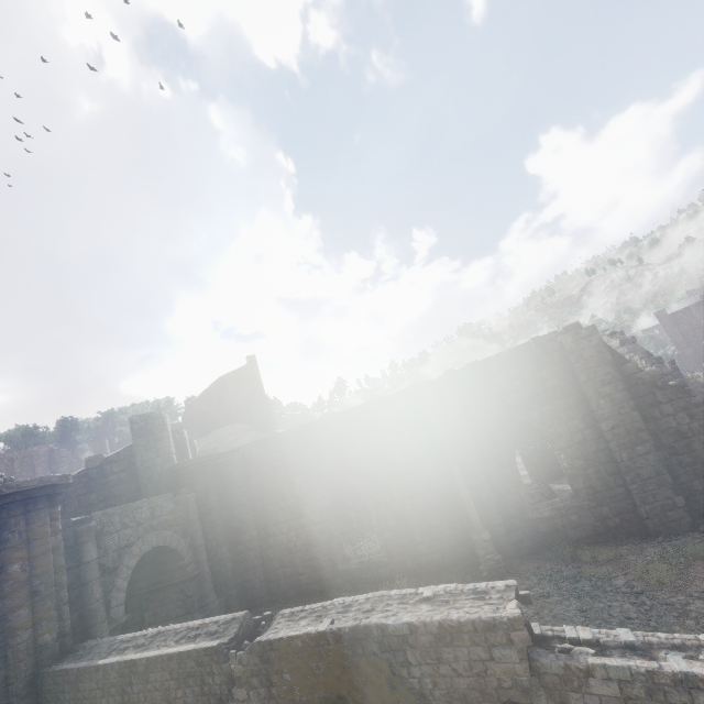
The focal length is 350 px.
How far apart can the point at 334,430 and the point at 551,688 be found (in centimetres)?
1142

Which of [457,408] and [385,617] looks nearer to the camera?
[385,617]

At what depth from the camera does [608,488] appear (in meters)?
12.2

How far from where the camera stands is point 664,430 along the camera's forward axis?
39.6 feet

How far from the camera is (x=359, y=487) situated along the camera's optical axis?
14.3 m

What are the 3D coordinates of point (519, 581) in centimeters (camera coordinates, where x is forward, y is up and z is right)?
(1059, -690, 504)

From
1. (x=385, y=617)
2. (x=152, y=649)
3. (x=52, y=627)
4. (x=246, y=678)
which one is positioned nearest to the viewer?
(x=385, y=617)

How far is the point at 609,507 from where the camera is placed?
1207 cm

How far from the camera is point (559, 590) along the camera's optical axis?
9602mm

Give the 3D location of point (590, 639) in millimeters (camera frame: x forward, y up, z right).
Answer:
(4500, -3677, 3045)

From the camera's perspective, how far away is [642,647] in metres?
4.31

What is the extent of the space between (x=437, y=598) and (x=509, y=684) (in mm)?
1164

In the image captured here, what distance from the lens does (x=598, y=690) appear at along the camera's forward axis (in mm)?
3896

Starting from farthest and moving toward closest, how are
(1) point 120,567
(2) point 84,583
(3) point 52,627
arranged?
(1) point 120,567
(2) point 84,583
(3) point 52,627

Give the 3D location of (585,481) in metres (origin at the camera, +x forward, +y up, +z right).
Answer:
(12.38, -4.55, 8.22)

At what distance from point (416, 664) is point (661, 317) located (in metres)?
62.3

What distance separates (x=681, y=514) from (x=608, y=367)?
16.5ft

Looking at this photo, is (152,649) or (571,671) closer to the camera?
(571,671)

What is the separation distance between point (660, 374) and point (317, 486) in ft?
44.1

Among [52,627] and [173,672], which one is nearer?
[173,672]

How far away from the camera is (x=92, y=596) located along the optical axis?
9281 mm

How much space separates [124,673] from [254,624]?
2.59 m

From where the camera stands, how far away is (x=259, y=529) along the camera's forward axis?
1508cm
